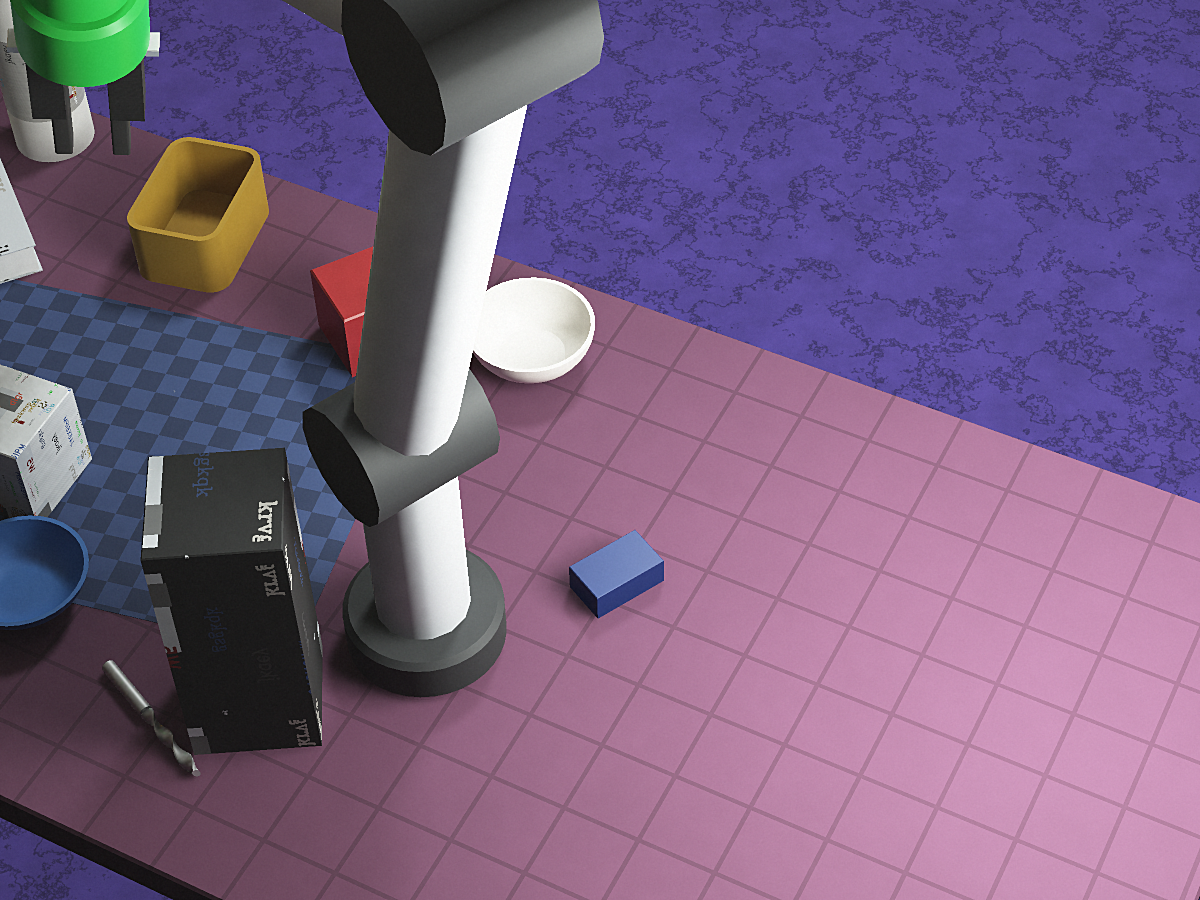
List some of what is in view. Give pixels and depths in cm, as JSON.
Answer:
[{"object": "bowl", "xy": [533, 330], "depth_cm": 163.9}]

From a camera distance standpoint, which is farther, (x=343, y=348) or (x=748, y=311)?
(x=748, y=311)

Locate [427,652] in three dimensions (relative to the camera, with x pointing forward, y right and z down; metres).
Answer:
(1.421, -0.106, 0.124)

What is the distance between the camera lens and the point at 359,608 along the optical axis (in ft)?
4.738

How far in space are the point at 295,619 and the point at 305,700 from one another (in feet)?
0.264

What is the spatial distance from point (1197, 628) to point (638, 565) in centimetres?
35.5

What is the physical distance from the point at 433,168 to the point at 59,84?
506 millimetres

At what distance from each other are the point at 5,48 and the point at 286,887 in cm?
68.7

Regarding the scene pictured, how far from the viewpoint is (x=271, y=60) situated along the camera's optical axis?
321.8 centimetres

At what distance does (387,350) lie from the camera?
3.921ft

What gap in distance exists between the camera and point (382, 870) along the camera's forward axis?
136.3 cm

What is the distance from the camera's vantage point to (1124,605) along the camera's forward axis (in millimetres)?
1477

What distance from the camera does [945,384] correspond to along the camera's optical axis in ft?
9.184

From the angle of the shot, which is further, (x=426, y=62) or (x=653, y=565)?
(x=653, y=565)

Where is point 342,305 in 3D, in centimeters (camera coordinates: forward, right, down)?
(158.4, -17.6, -9.9)

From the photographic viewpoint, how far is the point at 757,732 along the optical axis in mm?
1420

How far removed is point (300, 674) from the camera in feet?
4.467

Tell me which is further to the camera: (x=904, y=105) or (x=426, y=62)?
(x=904, y=105)
